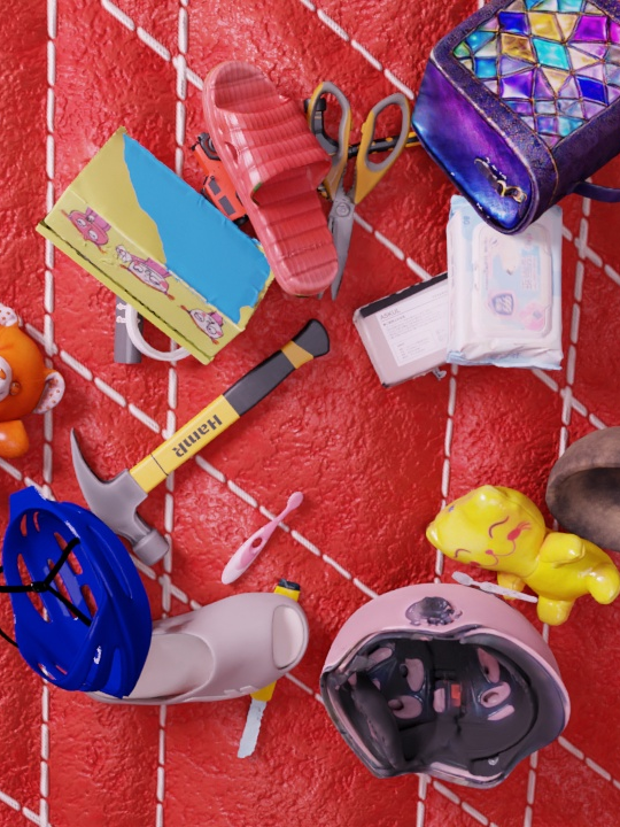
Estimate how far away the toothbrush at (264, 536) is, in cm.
117.9
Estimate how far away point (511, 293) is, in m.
1.04
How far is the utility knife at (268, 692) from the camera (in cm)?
120.4
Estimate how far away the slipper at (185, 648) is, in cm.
115.5
